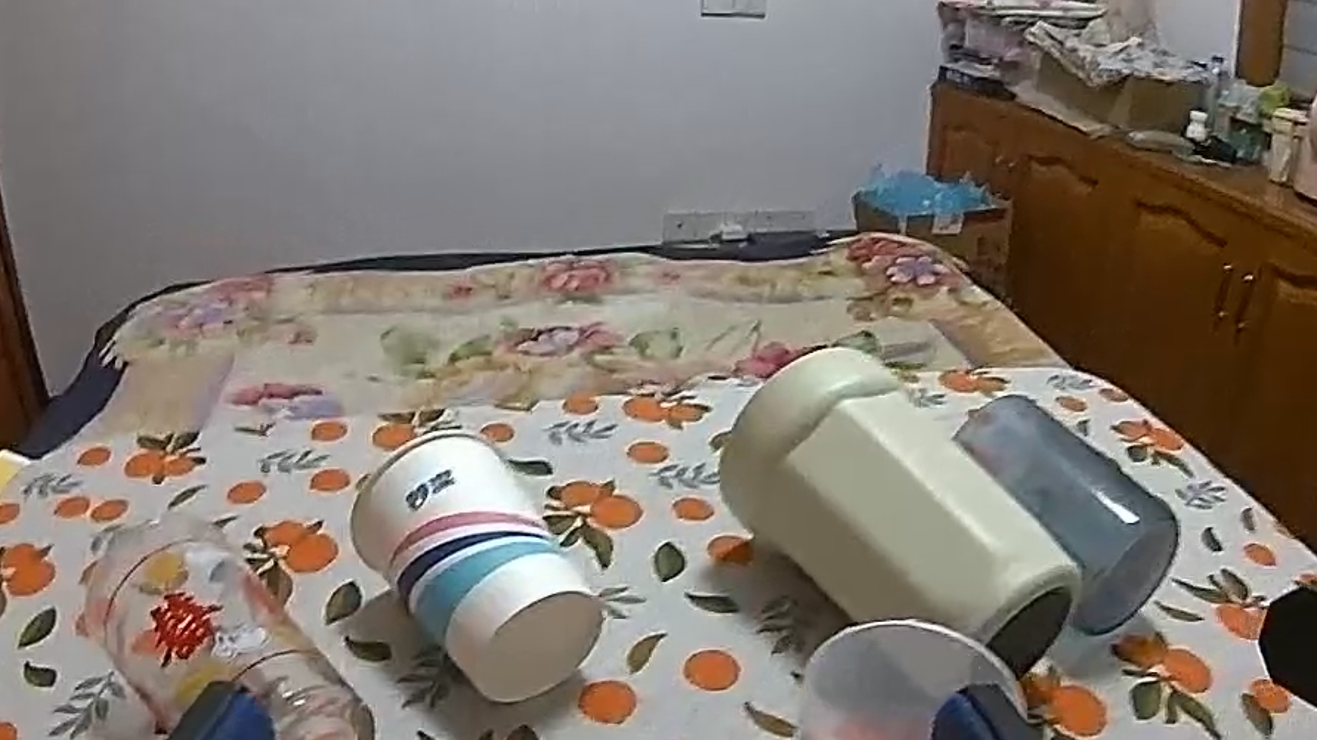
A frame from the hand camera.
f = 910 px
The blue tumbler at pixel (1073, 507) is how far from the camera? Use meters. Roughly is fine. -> About 0.33 m.
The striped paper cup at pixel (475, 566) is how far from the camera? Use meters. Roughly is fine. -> About 0.30 m.
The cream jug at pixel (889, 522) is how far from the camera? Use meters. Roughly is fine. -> About 0.31 m.
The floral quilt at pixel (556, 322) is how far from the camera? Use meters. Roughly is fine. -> About 1.31 m.
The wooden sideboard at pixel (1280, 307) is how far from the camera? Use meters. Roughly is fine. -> About 1.25 m.
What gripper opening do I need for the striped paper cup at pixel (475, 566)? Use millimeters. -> About 59 mm.
